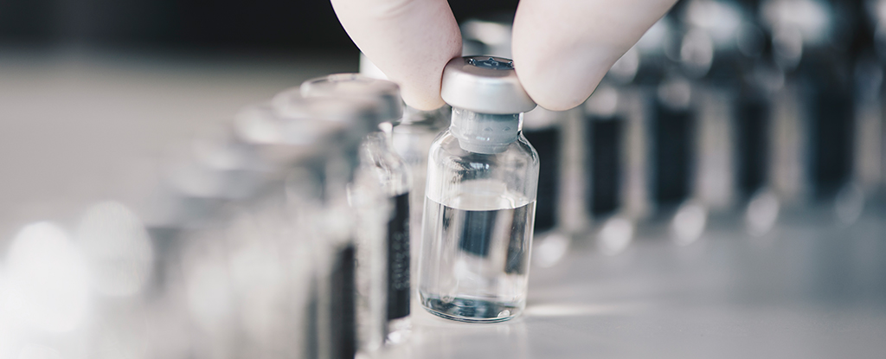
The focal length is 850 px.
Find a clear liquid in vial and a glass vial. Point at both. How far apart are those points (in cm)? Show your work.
Clear liquid in vial: at (476, 256), depth ≈ 12.7 cm
Glass vial: at (479, 196), depth ≈ 12.5 cm
Offset across the image ≈ 0.9 cm
Depth offset = 12.7 - 12.5 = 0.2 cm
Distance = sqrt(offset across the image^2 + depth offset^2) = sqrt(0.9^2 + 0.2^2) = 0.9 cm
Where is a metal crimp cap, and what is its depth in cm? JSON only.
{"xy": [484, 86], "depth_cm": 11.2}
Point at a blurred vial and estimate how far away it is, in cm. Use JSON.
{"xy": [391, 193], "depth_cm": 11.9}
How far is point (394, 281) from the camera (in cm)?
12.0
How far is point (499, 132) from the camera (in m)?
0.12
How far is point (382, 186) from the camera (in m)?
0.12
